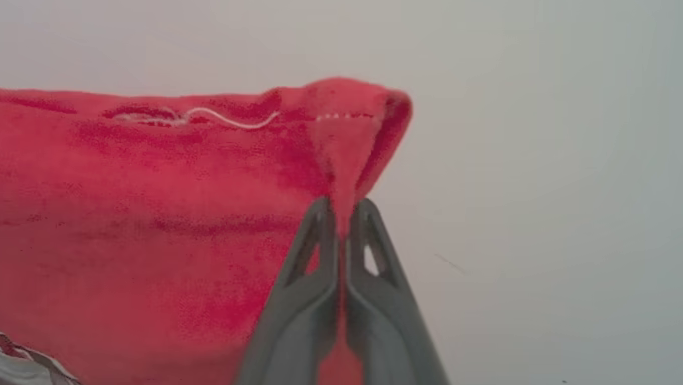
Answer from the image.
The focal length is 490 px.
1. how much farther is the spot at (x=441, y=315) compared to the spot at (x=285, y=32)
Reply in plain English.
by 5.7 centimeters
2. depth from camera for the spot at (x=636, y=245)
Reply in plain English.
About 24.6 centimeters.
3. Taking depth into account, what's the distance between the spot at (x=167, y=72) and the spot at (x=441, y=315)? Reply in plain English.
That's roughly 21.5 centimeters.
